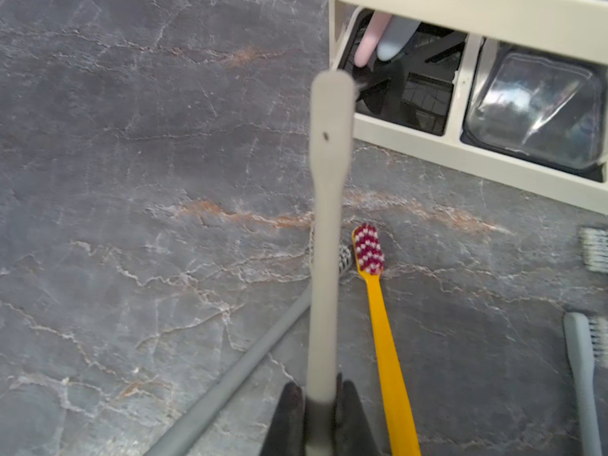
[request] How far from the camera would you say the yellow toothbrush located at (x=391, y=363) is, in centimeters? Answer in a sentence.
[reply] The yellow toothbrush located at (x=391, y=363) appears at a camera distance of 15.4 cm.
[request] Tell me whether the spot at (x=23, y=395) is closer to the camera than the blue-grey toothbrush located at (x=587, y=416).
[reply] Nope.
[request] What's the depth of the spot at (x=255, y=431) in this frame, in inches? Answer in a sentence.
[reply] Looking through the camera, the spot at (x=255, y=431) is about 6.2 in away.
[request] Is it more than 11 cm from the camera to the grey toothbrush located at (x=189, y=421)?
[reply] Yep.
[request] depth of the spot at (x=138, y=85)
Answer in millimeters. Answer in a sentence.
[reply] The z-distance from the camera to the spot at (x=138, y=85) is 221 mm.
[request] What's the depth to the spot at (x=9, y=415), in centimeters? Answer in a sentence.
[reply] Relative to the camera, the spot at (x=9, y=415) sits at a depth of 16.8 cm.
